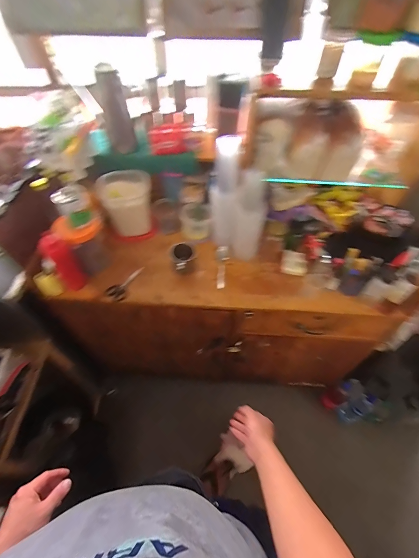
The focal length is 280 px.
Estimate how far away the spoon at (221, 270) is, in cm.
95.5
